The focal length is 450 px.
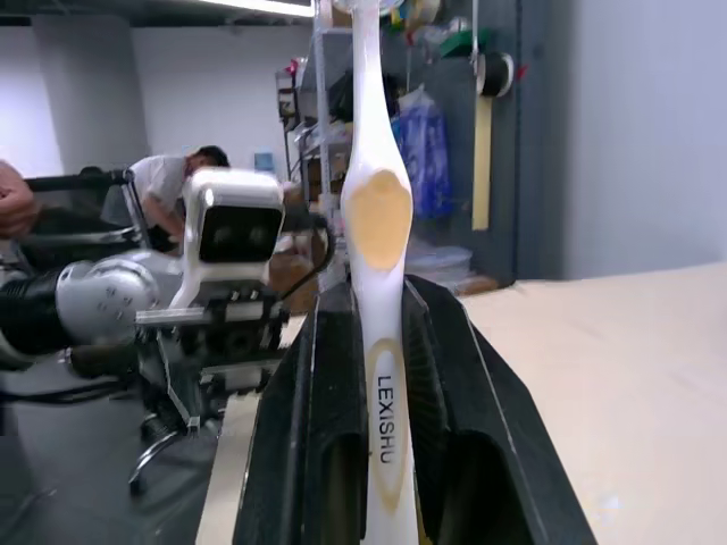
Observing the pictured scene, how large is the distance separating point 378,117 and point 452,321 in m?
0.05

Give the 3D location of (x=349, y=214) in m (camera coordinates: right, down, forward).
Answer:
(-0.002, -0.012, 0.090)

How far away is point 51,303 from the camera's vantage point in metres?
0.30

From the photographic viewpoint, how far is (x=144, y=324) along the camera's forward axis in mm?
231

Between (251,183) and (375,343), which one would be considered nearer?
(375,343)

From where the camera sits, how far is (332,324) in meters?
0.07

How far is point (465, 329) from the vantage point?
0.08 metres

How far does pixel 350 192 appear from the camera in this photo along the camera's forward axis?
90 mm

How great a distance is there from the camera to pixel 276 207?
238 mm

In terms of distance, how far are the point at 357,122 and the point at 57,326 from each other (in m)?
0.30

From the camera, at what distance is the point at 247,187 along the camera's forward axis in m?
0.23

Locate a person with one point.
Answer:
(186,172)

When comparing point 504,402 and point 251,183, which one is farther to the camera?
point 251,183

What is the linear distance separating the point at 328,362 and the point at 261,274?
0.20 meters

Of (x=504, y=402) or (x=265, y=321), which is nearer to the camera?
(x=504, y=402)

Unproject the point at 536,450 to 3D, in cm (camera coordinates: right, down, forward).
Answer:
(2.4, 2.3, 5.8)

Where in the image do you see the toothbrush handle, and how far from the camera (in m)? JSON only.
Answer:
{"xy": [375, 215], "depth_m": 0.089}

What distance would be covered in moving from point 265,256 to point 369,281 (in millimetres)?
168

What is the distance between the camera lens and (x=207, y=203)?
0.22 metres
